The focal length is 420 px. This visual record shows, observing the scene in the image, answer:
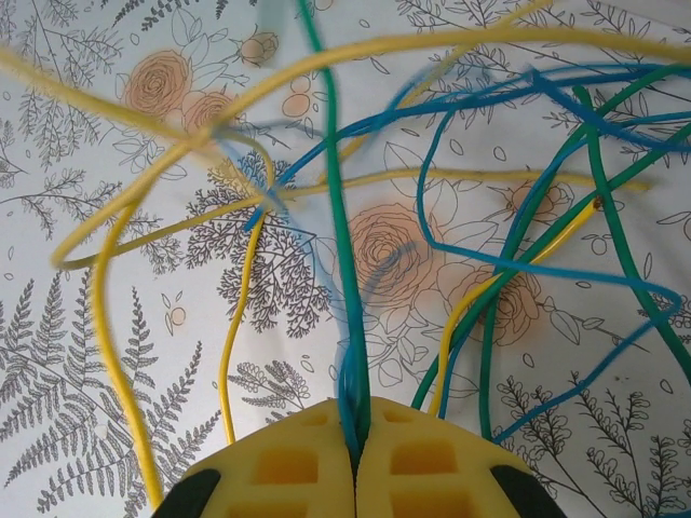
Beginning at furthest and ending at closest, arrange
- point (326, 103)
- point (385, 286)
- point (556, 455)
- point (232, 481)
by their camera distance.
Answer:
point (326, 103) → point (385, 286) → point (556, 455) → point (232, 481)

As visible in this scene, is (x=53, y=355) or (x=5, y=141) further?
(x=5, y=141)

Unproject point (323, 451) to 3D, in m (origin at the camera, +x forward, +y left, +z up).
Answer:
(0.069, 0.004, -0.032)

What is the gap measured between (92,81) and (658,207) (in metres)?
0.26

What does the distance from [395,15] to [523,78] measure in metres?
0.06

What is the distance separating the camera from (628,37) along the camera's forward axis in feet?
0.48

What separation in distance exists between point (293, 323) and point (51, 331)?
12.2 cm

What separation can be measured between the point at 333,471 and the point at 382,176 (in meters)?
0.12

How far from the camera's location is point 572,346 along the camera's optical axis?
131 millimetres

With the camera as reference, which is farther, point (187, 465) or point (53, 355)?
point (53, 355)

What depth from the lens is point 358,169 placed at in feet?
0.54

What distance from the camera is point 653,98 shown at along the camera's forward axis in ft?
0.46

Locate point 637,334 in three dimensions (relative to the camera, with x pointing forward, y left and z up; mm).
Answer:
(126, -88, -23)

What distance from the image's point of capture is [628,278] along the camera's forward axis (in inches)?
5.13

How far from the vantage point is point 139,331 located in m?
0.18

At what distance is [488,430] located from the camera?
132 millimetres

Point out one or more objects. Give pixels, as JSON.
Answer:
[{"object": "green strand", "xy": [346, 248]}]

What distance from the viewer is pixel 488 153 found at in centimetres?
15.1
